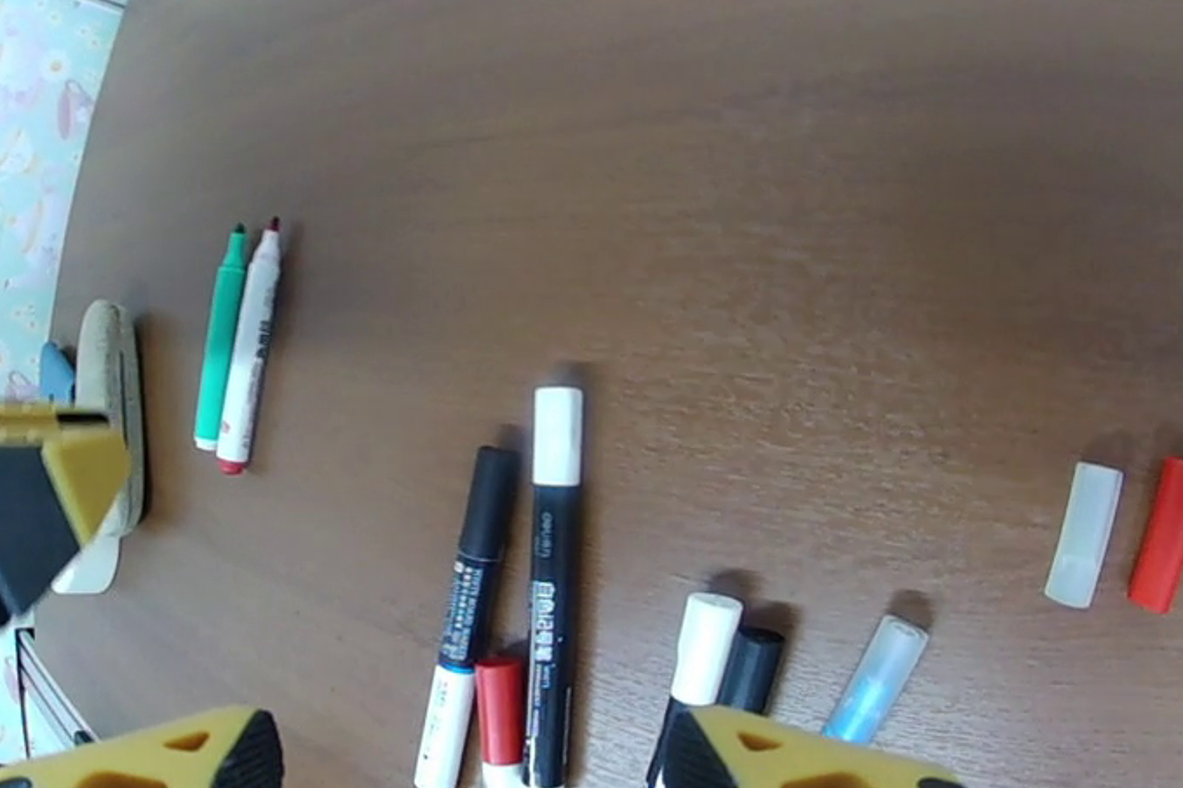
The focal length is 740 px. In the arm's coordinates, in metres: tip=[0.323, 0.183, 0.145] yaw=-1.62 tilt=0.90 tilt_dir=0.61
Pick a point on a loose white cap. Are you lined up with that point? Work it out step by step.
Loose white cap: pixel (1082, 534)
Spot straight below the gripper: (780, 604)
Gap right in the image ≈ 0.092 m
Gap up in the image ≈ 0.014 m
Image right, in the arm's axes = (cos(yaw), sin(yaw)) = (cos(-1.62), sin(-1.62)) = (-0.049, -0.999)
Image up, in the arm's axes = (-sin(yaw), cos(yaw)) = (0.999, -0.049)
Move = gap right × image right + gap up × image up = 0.092 × (-0.049, -0.999) + 0.014 × (0.999, -0.049) = (0.009, -0.093) m
New position = tip + move = (0.323, 0.183) + (0.009, -0.093) = (0.332, 0.090) m
Distance to move = √(0.009² + (-0.093)²) = 0.093 m
Lined up (within 0.02 m)? 0.093 ≥ 0.02, so no
